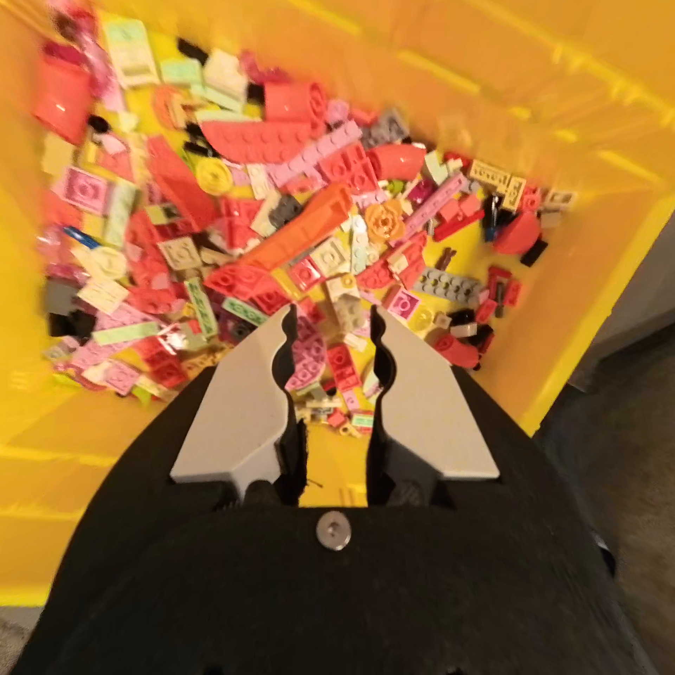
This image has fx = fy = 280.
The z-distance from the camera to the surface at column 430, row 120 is 128 mm.
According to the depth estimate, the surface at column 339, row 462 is 181 mm from the camera.
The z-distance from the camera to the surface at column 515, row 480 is 62 mm.
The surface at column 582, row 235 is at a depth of 154 mm.
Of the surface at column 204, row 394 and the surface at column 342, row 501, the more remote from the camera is the surface at column 342, row 501.
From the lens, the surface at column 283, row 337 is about 107 mm away.
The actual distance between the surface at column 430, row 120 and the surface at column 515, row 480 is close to 145 mm.
